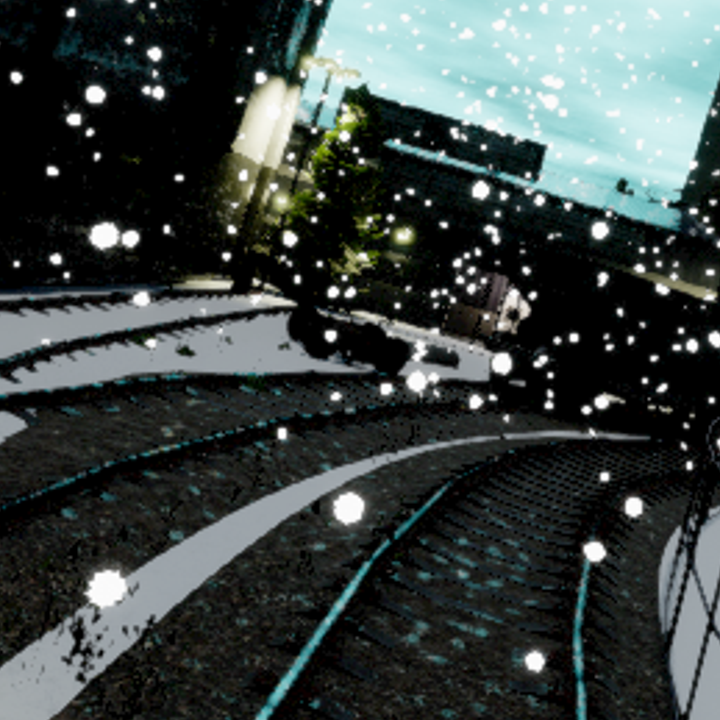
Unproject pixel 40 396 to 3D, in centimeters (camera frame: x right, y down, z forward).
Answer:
(-388, 28, 1235)

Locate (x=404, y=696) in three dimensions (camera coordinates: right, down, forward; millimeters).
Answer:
(427, 2430, 7478)

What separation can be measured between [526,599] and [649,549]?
4650 mm

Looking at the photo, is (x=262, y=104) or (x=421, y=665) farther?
(x=262, y=104)

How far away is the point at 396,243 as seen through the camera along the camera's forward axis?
42.3m

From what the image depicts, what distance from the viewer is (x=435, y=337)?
130 feet

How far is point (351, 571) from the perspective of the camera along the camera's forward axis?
967 cm

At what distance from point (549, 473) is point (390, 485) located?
4794 mm

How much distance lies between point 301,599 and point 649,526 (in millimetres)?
8598

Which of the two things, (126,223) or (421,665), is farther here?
(126,223)

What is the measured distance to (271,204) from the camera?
42.8m

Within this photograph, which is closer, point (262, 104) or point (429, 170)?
point (262, 104)

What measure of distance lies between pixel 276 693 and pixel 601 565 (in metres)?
6.75

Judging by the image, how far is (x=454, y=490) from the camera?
13.5 m

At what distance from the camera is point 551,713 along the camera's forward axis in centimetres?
776

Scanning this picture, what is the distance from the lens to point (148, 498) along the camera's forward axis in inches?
405

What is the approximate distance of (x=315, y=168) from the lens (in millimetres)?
38637

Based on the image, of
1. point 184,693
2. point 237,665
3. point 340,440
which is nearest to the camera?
point 184,693

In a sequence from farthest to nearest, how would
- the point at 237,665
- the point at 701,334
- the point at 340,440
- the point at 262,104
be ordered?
the point at 262,104 → the point at 701,334 → the point at 340,440 → the point at 237,665

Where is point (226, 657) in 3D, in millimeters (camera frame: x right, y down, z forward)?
(-880, 2060, 7418)

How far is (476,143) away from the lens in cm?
4417

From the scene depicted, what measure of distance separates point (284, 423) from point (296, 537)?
13.9 feet

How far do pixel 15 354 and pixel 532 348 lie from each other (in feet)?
47.3
